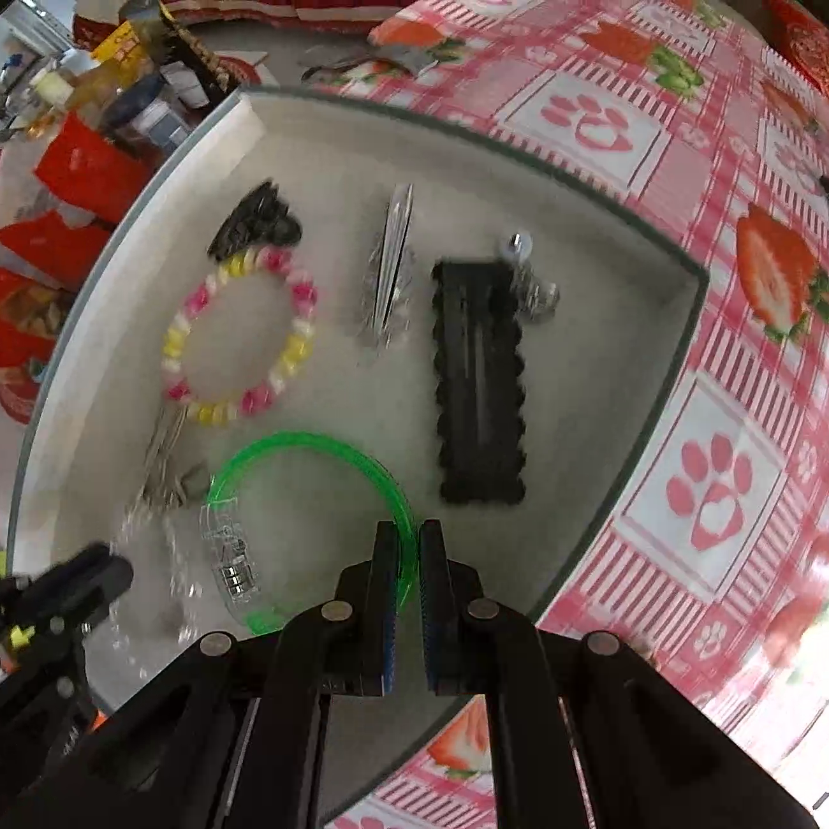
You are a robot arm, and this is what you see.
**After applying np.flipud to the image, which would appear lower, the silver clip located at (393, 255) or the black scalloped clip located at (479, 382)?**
the silver clip

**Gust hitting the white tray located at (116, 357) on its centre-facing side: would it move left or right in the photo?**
left

